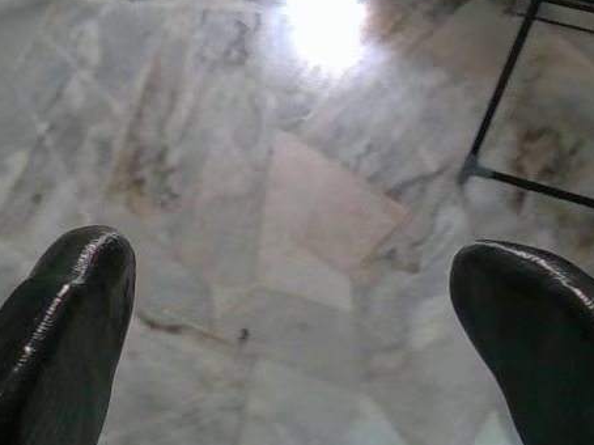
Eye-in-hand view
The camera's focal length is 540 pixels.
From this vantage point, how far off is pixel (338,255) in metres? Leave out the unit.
0.936

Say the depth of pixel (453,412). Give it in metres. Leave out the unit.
0.792

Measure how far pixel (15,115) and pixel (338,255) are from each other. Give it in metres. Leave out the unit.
0.727

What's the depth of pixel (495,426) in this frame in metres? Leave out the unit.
0.786

